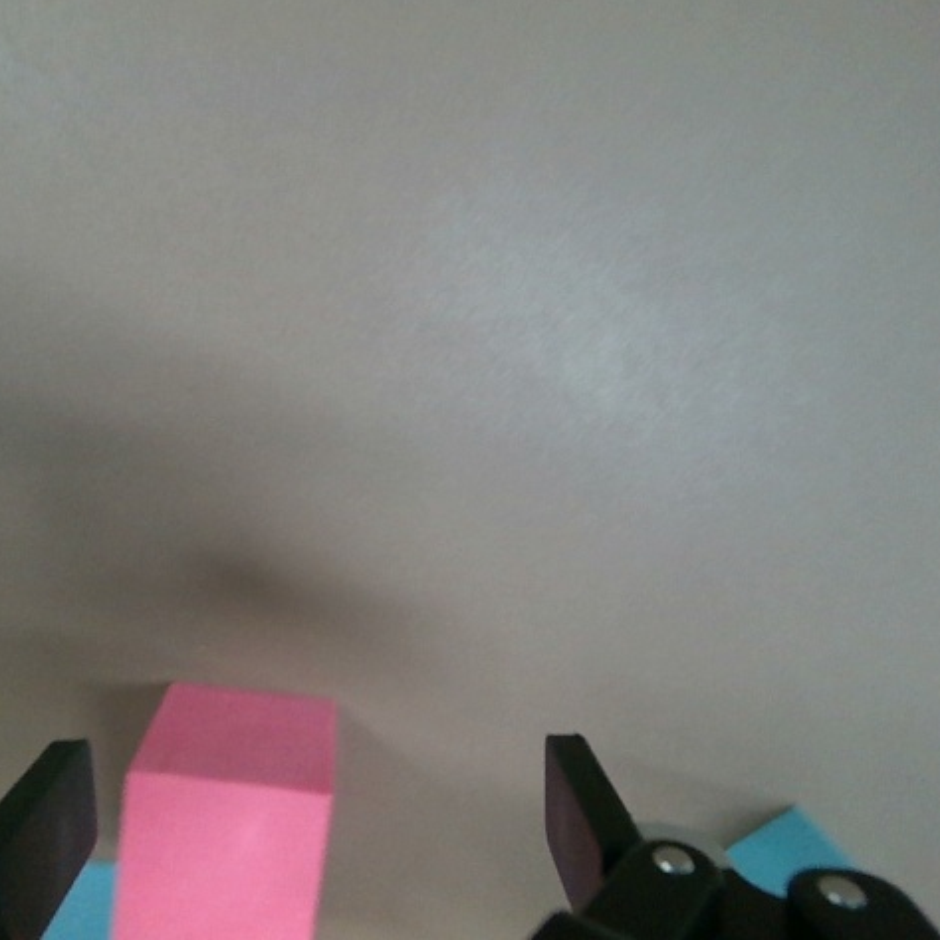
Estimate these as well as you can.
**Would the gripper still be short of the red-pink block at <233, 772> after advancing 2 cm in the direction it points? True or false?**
True

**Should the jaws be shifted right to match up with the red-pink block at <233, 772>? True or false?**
False

